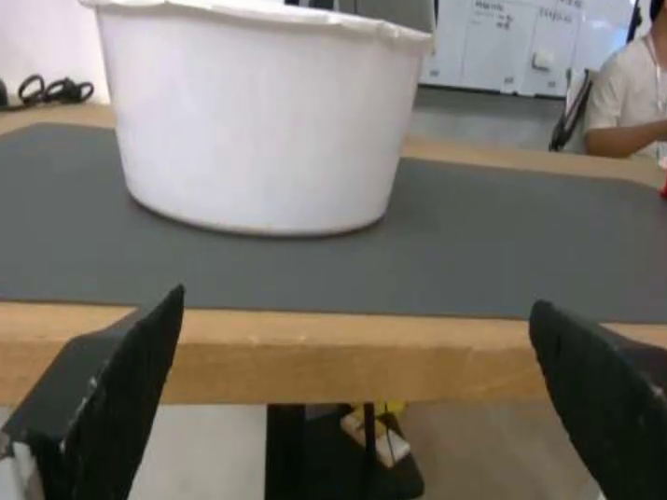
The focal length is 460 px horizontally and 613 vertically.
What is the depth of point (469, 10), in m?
2.81
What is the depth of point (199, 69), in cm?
23.8
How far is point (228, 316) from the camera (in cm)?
21.3
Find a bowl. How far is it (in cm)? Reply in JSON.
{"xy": [256, 118], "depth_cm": 24.9}
